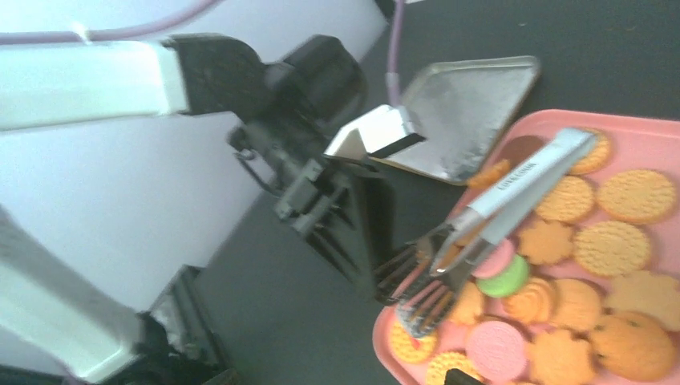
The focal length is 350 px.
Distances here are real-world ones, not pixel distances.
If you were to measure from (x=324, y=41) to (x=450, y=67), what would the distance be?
27.4 centimetres

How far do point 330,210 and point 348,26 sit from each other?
634mm

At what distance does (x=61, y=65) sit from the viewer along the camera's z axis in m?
0.229

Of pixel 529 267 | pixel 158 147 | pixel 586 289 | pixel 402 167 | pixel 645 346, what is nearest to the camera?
pixel 645 346

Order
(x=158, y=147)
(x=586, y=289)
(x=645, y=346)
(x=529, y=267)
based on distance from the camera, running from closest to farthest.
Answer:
(x=645, y=346)
(x=586, y=289)
(x=529, y=267)
(x=158, y=147)

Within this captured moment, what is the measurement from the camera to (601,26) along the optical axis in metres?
0.388

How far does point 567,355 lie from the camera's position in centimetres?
23.7

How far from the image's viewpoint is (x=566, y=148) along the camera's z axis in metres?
0.305

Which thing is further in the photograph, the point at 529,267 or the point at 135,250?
the point at 135,250

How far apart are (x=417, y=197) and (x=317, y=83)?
0.631 ft

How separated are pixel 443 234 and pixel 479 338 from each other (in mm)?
87

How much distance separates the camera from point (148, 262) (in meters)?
0.671

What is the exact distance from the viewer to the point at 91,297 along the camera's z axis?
1.108 ft

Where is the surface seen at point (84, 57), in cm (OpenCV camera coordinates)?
(-17.0, -9.2, 23.3)

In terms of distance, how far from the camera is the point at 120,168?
59.9cm

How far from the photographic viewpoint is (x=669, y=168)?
269 millimetres

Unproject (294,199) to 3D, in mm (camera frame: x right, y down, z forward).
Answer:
(-32, 4, 265)

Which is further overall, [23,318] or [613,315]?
[23,318]

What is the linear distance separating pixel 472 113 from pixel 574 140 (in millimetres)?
142

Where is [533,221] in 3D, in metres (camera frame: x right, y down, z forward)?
(0.178, 0.025, 0.311)

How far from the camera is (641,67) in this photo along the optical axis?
13.05 inches

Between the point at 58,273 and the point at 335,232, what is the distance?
0.866 feet
